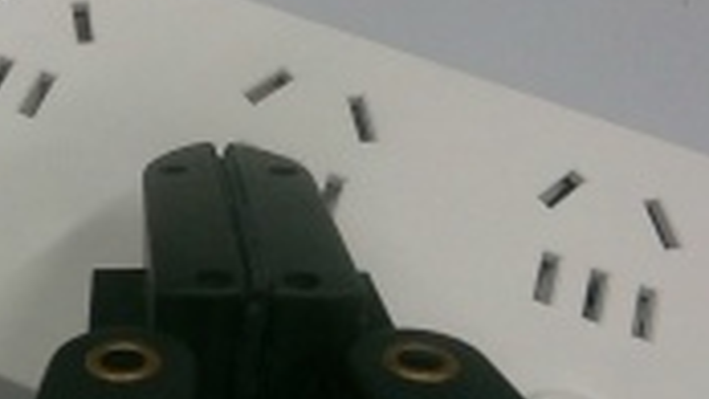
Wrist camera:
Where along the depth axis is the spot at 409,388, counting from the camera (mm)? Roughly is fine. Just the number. 75
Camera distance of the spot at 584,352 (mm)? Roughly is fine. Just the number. 117
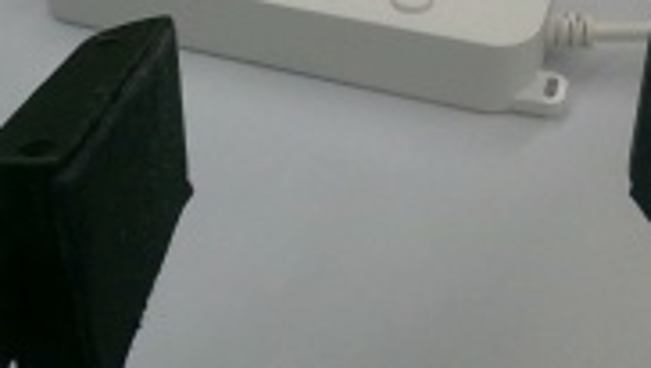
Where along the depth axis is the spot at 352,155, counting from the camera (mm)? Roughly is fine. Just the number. 262
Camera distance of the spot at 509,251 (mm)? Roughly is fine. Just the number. 233
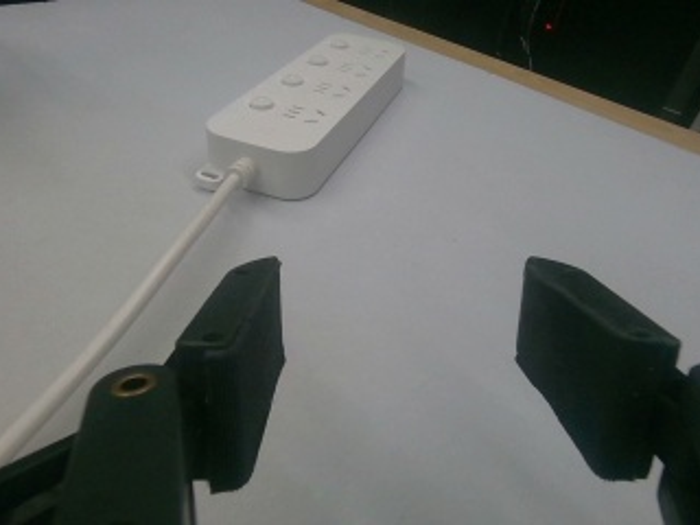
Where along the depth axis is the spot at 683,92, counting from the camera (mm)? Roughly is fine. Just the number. 1203
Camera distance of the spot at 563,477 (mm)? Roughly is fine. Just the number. 159
